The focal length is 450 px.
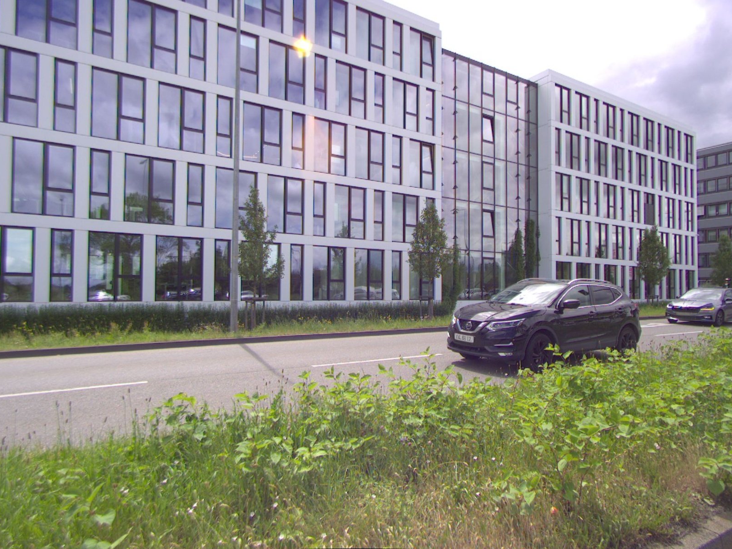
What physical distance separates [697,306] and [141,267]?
23.3 m

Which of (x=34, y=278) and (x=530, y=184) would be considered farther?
(x=530, y=184)

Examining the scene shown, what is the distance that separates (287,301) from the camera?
24.4 meters

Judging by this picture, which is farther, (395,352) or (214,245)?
(214,245)

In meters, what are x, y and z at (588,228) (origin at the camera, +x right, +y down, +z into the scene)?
(19.32, -3.77, 39.42)

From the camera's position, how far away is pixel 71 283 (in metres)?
19.1

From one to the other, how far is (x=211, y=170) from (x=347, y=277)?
924cm

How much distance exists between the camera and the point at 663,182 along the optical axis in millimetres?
46879

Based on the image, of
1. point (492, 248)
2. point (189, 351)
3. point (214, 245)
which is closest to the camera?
point (189, 351)

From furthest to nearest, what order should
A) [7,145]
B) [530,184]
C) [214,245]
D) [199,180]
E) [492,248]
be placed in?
[530,184] → [492,248] → [214,245] → [199,180] → [7,145]

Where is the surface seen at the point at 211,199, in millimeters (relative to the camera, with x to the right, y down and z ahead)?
(-7672, -3571, 22305)

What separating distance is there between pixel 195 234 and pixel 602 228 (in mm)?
35402

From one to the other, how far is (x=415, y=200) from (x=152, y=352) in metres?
22.9

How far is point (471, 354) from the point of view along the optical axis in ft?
29.7

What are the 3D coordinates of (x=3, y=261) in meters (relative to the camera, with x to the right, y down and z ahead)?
(-14.74, -0.52, 18.14)

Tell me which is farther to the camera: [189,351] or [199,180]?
[199,180]

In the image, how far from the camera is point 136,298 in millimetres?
20439

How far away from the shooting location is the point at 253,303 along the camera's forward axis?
23.0m

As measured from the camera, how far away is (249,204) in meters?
18.8

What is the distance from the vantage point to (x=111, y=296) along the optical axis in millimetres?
20005

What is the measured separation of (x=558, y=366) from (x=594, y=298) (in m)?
1.49

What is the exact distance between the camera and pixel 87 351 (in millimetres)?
8759

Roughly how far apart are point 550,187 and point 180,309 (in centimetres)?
2968
